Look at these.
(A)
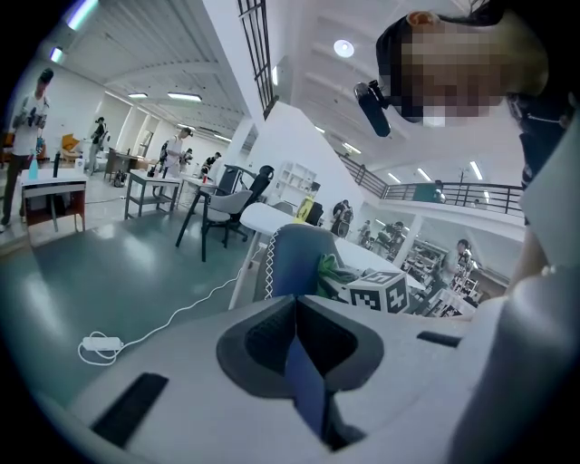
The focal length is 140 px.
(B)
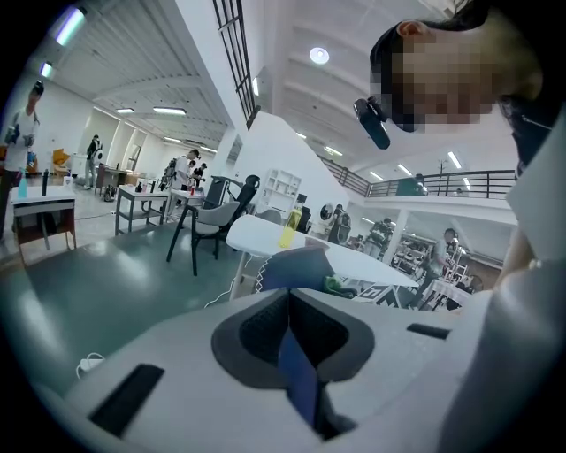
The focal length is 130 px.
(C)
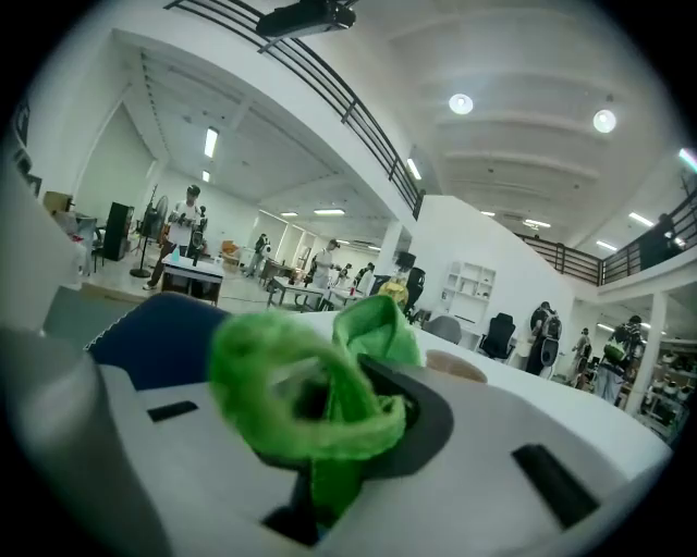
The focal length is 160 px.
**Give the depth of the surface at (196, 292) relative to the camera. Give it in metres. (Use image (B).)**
0.92 m

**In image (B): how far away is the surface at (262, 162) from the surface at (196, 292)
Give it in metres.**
3.55 m

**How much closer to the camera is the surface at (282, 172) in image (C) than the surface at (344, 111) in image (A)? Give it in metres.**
1.59 m

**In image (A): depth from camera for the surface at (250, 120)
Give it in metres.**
2.63 m

